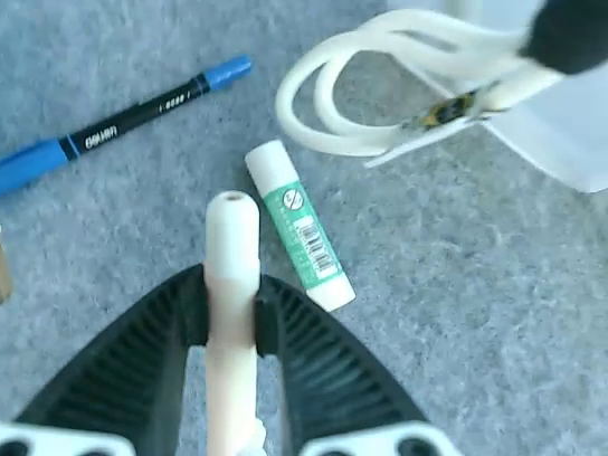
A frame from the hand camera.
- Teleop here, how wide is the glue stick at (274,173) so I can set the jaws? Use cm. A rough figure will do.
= 2
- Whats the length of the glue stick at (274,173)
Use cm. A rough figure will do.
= 8
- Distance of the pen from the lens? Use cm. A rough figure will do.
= 22
